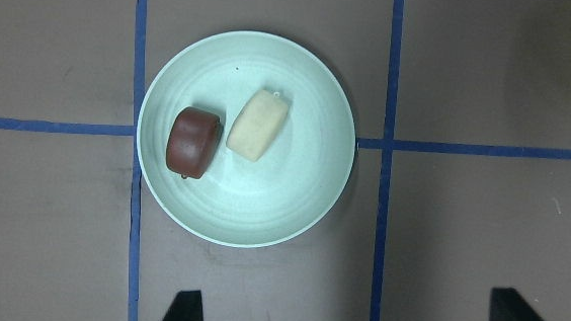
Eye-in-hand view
- forward gap from fingertips along the gripper's pointing direction to the pale green plate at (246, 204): 0.295 meters
- left/right shift for the pale green plate: Left 0.071 meters
